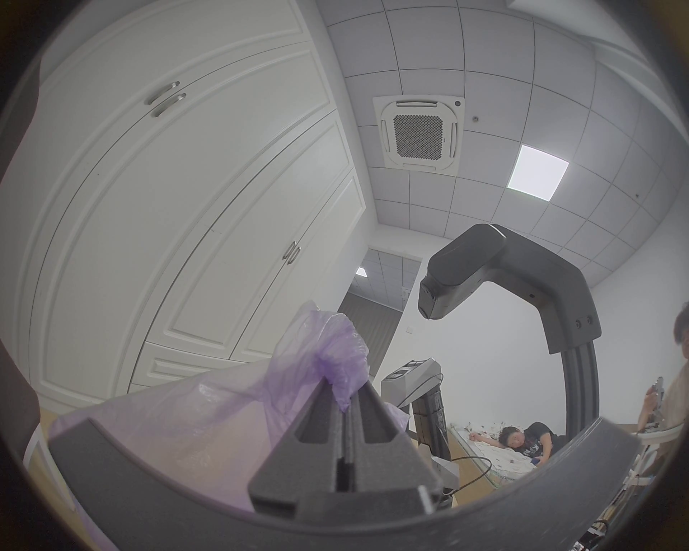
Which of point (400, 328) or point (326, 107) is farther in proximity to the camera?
point (400, 328)

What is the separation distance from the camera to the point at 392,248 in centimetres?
307.9

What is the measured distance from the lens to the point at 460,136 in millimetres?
1372

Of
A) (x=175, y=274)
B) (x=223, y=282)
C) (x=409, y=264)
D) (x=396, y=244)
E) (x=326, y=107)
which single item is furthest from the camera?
(x=409, y=264)

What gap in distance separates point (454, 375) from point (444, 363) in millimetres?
206

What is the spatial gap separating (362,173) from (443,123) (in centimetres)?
124.8

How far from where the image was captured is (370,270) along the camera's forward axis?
5336 millimetres

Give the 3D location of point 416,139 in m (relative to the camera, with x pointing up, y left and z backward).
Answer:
(1.487, -0.779, -1.663)

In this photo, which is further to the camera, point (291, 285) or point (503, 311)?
point (503, 311)

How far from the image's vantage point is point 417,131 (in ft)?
5.123

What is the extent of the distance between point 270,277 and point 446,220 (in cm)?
268.6

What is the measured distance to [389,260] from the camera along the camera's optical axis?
4.359m

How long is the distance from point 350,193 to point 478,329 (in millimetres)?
2430

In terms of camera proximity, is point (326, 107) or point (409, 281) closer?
point (326, 107)

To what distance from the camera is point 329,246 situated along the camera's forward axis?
119.7 cm

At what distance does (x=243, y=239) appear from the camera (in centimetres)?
66.1

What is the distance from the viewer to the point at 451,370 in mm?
2068

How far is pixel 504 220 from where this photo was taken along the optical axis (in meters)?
1.946

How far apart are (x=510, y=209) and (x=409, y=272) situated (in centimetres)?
282.5

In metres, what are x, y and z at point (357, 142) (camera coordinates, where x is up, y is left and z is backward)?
(1.677, -0.161, -2.019)

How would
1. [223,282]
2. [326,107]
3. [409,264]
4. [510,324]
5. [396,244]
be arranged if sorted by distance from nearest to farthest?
[223,282]
[326,107]
[510,324]
[396,244]
[409,264]

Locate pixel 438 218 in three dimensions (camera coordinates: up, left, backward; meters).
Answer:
(0.892, -1.447, -2.599)

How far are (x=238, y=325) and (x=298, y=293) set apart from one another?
396mm
